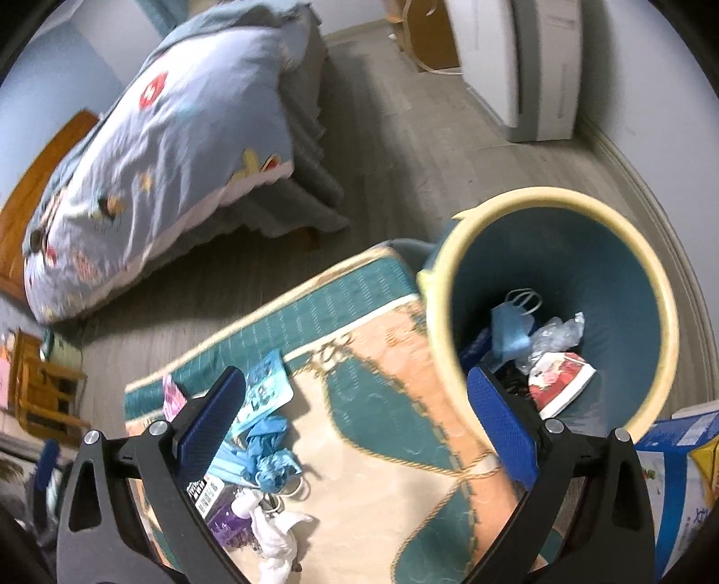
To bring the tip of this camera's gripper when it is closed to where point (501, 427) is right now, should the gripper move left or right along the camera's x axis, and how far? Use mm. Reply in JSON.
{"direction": "right", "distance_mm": 48}

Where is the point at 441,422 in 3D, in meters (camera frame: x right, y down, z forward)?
(0.069, 0.102, 0.198)

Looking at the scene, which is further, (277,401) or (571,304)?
(571,304)

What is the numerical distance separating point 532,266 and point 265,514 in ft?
1.320

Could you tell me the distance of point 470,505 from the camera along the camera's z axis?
0.518 feet

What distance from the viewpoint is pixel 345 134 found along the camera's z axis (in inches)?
31.88

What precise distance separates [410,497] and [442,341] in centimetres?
13.5

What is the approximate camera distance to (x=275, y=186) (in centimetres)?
43.1

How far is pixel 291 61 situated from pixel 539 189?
1.545 ft

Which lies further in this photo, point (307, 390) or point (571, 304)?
point (571, 304)

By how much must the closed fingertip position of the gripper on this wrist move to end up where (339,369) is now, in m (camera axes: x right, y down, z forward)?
(-0.016, 0.033, 0.119)

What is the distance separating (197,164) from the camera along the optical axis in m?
0.304

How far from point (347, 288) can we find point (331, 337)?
0.169 feet

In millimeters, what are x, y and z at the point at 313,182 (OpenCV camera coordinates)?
(-79, -211, 485)

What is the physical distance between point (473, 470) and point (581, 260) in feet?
0.865

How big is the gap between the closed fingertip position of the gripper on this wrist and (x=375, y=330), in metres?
0.122

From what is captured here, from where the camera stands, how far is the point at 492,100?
569mm

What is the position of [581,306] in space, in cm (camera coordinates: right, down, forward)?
(31.3, 1.6, 28.9)

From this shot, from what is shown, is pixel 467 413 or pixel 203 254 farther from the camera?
pixel 203 254

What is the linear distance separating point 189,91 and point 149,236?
12.49 inches

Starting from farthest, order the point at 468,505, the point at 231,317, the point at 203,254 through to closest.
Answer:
the point at 203,254 > the point at 231,317 > the point at 468,505

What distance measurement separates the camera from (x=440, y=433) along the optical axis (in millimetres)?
194

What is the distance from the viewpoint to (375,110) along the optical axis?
836 millimetres

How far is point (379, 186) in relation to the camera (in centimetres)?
65.6

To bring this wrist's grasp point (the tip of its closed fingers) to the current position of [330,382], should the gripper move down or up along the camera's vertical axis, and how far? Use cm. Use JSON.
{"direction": "down", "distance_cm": 4.5}

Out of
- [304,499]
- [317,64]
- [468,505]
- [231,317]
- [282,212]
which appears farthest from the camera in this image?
[317,64]

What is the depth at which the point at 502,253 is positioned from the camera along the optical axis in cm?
27.0
